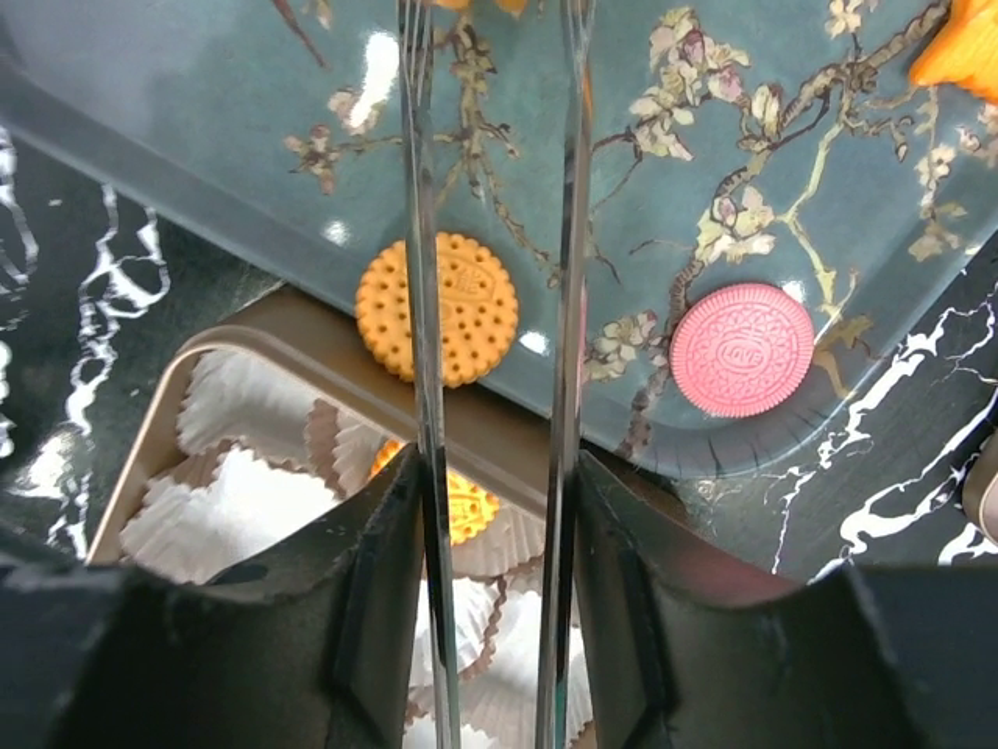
### How far is the tray near (771, 152) from the end effector fingertips in millimetres? Just the number.
120

### Please report the left/right offset of the round orange cookie near (479, 311) from the gripper. Answer in millimetres. Just the number. Use signs: + is right.
-6

